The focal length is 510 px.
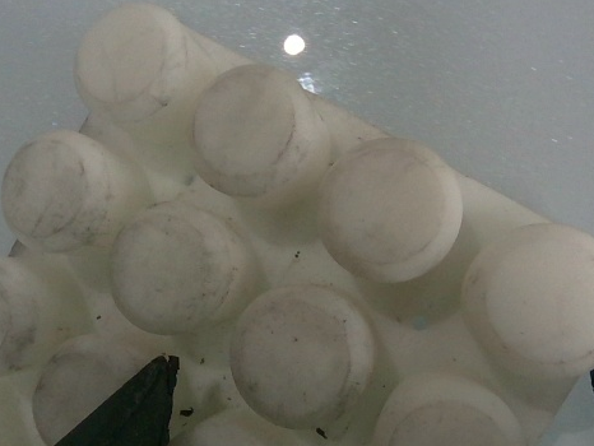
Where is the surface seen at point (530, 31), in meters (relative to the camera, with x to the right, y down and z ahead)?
(0.054, -0.044, 0.116)

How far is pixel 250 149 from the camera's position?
0.091m

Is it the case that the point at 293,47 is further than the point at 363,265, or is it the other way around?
the point at 293,47

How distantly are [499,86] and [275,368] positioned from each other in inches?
3.21

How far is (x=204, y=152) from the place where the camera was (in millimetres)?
94

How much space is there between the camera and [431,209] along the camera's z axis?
8.1 cm

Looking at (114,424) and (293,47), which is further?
(293,47)

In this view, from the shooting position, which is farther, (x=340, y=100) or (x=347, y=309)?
(x=340, y=100)

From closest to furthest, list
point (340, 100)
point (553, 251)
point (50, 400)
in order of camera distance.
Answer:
point (553, 251) < point (50, 400) < point (340, 100)

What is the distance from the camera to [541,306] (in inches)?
2.91

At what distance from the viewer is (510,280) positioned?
0.250 ft

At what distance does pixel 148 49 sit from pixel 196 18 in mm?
46

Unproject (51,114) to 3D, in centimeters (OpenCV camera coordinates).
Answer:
(-6.9, -3.0, 14.6)

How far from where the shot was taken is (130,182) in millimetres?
108

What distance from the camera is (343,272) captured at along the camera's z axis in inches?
3.96

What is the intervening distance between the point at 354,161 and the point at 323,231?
0.013 m

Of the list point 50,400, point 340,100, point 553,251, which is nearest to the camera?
point 553,251

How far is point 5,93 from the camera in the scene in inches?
5.91

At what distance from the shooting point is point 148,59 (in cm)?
9.9

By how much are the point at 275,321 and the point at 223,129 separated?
3.6cm

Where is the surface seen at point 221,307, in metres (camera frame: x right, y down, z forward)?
(-0.014, 0.016, 0.095)

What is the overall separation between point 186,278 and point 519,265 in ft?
0.188

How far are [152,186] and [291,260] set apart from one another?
1.41 inches
